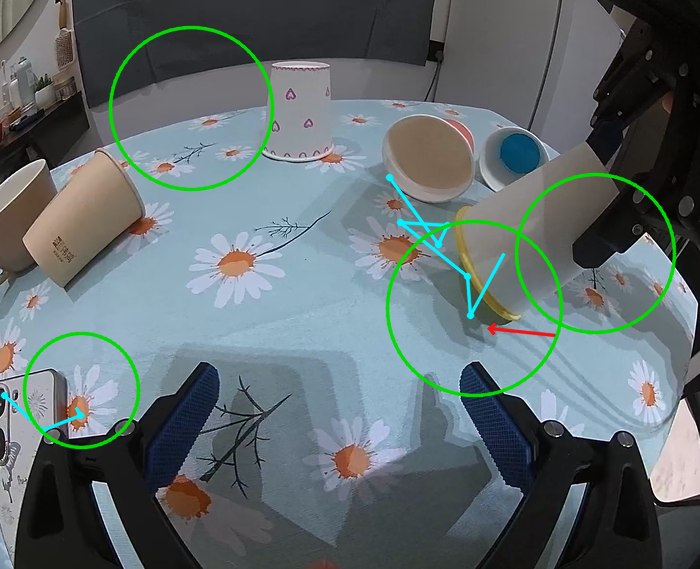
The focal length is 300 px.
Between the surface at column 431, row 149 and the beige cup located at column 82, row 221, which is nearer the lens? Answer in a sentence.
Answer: The beige cup located at column 82, row 221 and the surface at column 431, row 149 differ in depth, and the closer of them is the beige cup located at column 82, row 221.
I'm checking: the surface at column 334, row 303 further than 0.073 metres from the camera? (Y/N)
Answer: Y
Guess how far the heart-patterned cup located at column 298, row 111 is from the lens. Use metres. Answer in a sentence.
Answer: Looking through the camera, the heart-patterned cup located at column 298, row 111 is about 0.229 metres away.
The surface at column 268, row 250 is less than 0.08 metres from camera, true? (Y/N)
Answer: N
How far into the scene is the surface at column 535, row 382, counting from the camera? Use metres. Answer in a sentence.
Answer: The surface at column 535, row 382 has a depth from the camera of 0.140 metres.
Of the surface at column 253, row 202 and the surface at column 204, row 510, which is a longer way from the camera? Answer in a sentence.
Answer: Depth comparison of the surface at column 253, row 202 and the surface at column 204, row 510: the farther is the surface at column 253, row 202.
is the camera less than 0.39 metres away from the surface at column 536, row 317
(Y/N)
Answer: Y
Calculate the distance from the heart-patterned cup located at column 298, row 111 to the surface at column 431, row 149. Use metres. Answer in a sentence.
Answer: The 3D distance between the heart-patterned cup located at column 298, row 111 and the surface at column 431, row 149 comes to 0.119 metres.
